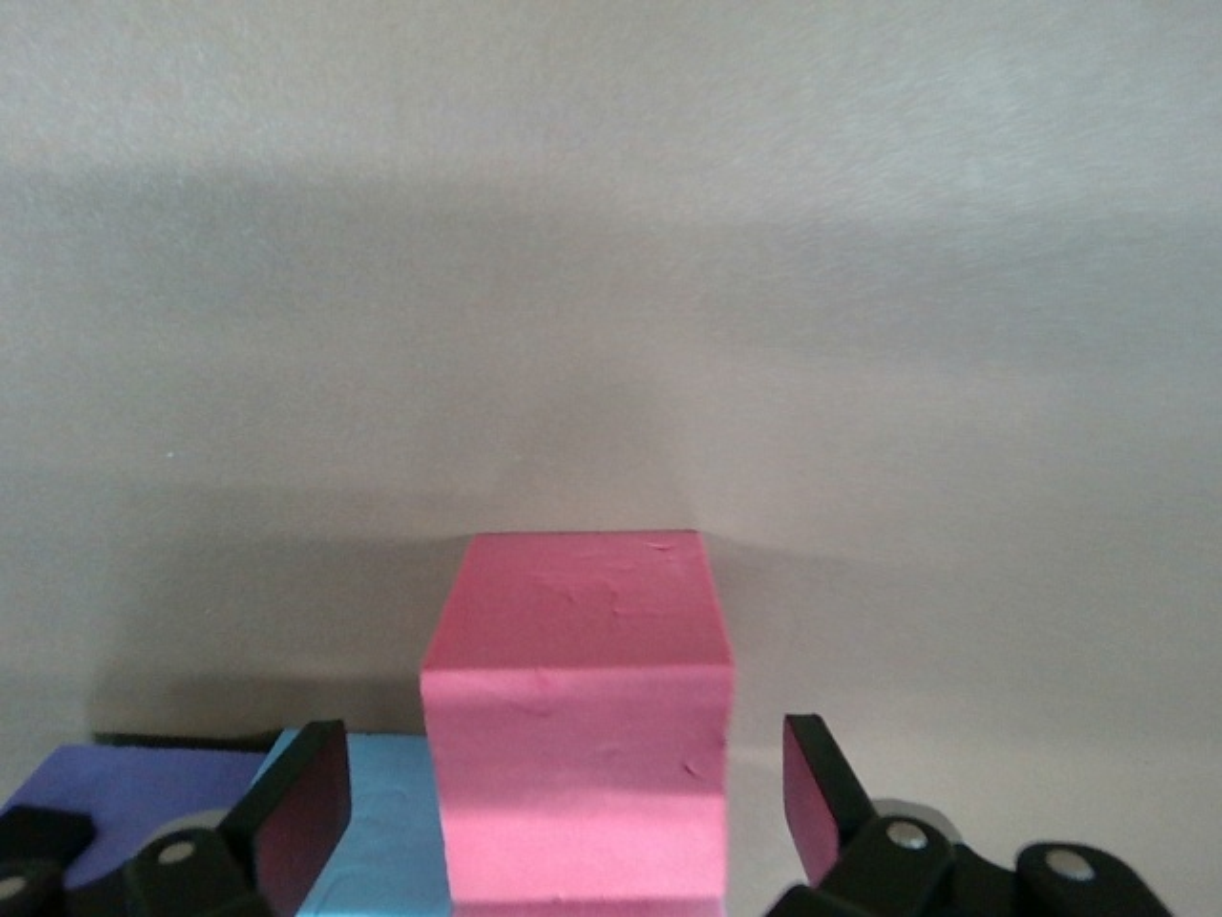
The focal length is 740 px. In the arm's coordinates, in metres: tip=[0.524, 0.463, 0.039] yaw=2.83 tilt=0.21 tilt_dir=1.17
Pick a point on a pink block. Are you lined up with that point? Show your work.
Pink block: pixel (575, 736)
Going straight down, the gripper lands at: (567, 730)
Gap right in the image ≈ 0.004 m
Gap up in the image ≈ 0.017 m
Image right, in the arm's axes = (cos(yaw), sin(yaw)) = (cos(2.83), sin(2.83)) = (-0.952, 0.307)
Image up, in the arm's axes = (-sin(yaw), cos(yaw)) = (-0.307, -0.952)
Move = gap right · image right + gap up · image up = 0.004 · (-0.952, 0.307) + 0.017 · (-0.307, -0.952) = (-0.009, -0.015) m
Goal = tip + move = (0.524, 0.463) + (-0.009, -0.015) = (0.515, 0.448) m
Length of the move = √((-0.009)² + (-0.015)²) = 0.017 m
Lined up (within 0.02 m)? 0.017 < 0.02, so yes
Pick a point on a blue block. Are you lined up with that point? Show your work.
Blue block: pixel (373, 824)
Going straight down, the gripper lands at: (567, 730)
Gap right in the image ≈ -0.050 m
Gap up in the image ≈ -0.034 m
Image right, in the arm's axes = (cos(yaw), sin(yaw)) = (cos(2.83), sin(2.83)) = (-0.952, 0.307)
Image up, in the arm's axes = (-sin(yaw), cos(yaw)) = (-0.307, -0.952)
Move = gap right · image right + gap up · image up = -0.050 · (-0.952, 0.307) + (-0.034) · (-0.307, -0.952) = (0.058, 0.017) m
Goal = tip + move = (0.524, 0.463) + (0.058, 0.017) = (0.582, 0.480) m
Length of the move = √(0.058² + 0.017²) = 0.060 m
Lined up (within 0.02 m)? 0.060 ≥ 0.02, so no
